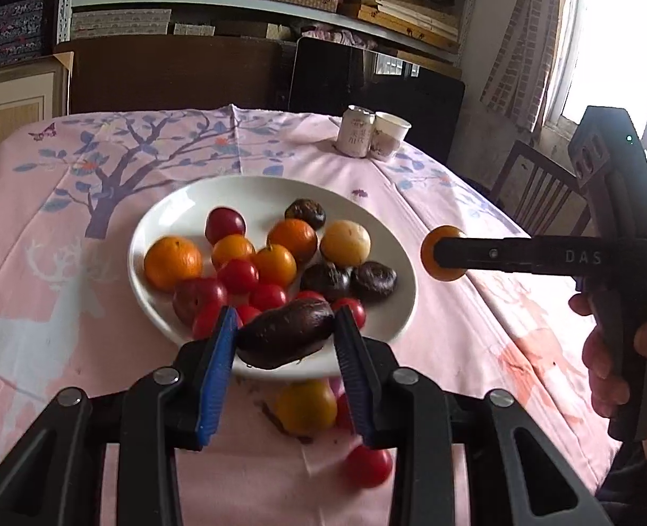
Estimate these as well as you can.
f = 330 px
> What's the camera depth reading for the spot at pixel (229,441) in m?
0.18
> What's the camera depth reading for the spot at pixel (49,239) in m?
0.24
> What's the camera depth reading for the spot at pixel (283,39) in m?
1.16
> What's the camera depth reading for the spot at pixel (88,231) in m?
0.27
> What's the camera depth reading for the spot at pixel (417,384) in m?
0.08
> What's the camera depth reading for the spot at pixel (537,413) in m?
0.24
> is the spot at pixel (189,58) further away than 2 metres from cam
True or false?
False.
